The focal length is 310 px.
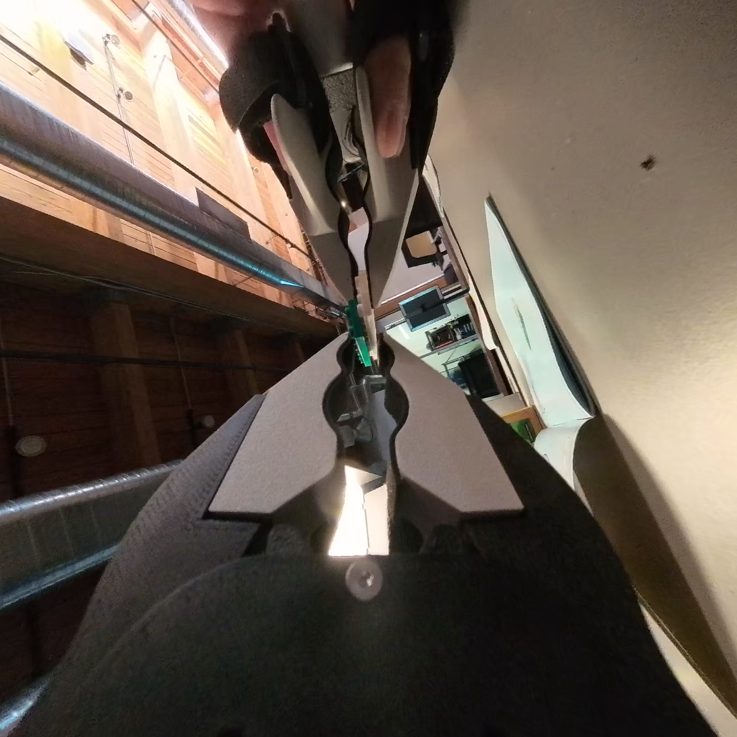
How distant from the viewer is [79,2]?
3613 millimetres

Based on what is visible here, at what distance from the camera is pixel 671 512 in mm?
102

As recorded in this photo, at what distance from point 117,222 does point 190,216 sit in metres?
0.591

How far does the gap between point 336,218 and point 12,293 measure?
10.507 feet

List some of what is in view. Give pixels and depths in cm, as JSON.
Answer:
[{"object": "small Lego assembly", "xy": [356, 319], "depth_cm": 13.1}]

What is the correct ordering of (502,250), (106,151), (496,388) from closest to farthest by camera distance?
1. (502,250)
2. (106,151)
3. (496,388)

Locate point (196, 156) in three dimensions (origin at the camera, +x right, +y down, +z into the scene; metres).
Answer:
(-2.261, -2.786, 4.070)

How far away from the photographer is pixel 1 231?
70.70 inches

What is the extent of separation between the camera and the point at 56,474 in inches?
79.85

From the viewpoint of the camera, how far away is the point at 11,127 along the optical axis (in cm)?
173.3

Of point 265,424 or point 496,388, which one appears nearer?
point 265,424

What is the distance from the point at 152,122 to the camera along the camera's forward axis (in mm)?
4033

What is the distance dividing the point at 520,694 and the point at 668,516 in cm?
10.7

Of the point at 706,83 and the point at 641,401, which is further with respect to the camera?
the point at 641,401

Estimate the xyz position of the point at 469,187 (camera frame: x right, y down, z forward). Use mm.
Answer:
(73, -130, 222)

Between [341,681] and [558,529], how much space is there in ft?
0.154

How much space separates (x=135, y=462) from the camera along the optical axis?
7.376 ft

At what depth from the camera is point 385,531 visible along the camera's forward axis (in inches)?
29.14
